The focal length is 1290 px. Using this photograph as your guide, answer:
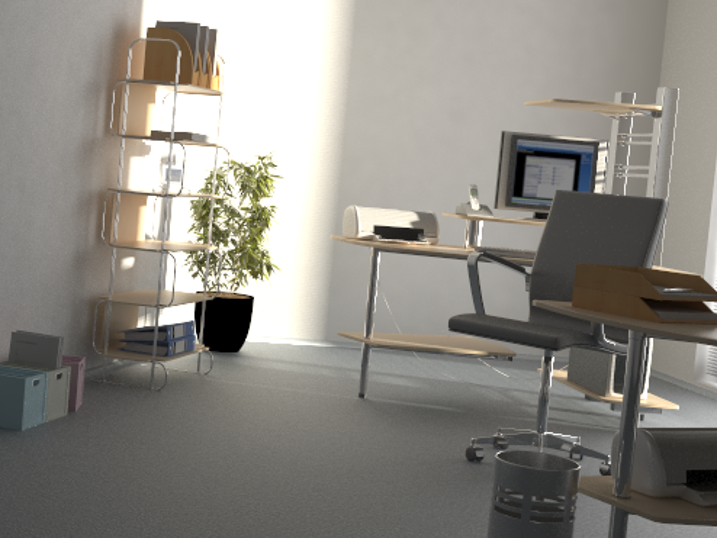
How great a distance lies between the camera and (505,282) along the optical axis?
8.01m

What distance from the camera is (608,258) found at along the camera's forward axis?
16.5ft

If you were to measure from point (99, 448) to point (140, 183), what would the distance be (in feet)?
6.88

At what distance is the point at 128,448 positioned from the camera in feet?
14.9

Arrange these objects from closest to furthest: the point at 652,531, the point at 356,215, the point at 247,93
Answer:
the point at 652,531, the point at 356,215, the point at 247,93

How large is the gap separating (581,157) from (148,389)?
235 centimetres

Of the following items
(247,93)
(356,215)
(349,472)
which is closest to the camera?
(349,472)

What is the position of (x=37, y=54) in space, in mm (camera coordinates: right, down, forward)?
(-1307, -876, 5131)

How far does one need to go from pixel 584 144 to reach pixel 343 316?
2.10 metres

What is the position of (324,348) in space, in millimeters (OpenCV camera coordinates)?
(-205, 471, 7643)

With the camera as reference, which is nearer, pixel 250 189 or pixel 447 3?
pixel 250 189

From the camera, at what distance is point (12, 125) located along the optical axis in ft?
16.4

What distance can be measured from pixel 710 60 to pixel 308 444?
3864 millimetres

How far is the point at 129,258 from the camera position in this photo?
20.5ft

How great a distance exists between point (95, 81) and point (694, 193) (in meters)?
3.66

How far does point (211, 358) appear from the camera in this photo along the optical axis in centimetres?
681

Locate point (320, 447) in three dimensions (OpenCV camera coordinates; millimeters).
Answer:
(-148, 674, 4890)

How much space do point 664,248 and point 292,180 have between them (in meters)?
2.26

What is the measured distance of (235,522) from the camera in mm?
3739

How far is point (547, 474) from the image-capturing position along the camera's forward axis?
10.4 feet

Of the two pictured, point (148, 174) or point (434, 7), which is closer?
point (148, 174)

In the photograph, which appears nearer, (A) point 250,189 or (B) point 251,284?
(A) point 250,189

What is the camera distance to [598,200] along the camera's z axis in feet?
17.0
